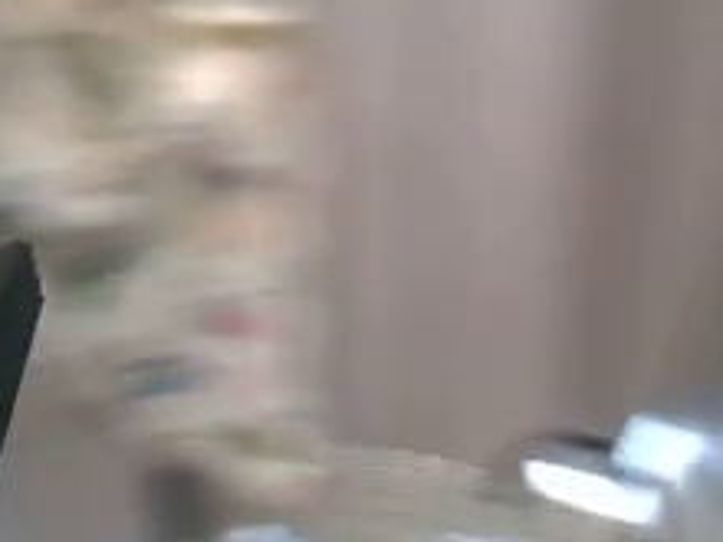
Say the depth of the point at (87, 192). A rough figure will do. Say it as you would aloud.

sixty-six centimetres

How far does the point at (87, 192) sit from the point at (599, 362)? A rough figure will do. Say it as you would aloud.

one hundred thirteen centimetres

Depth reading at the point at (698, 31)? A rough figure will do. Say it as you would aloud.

one hundred thirty-four centimetres

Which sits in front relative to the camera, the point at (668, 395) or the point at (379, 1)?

the point at (379, 1)

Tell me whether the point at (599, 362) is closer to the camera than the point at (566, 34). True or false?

false

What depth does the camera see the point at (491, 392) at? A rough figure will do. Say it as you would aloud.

one hundred sixty centimetres

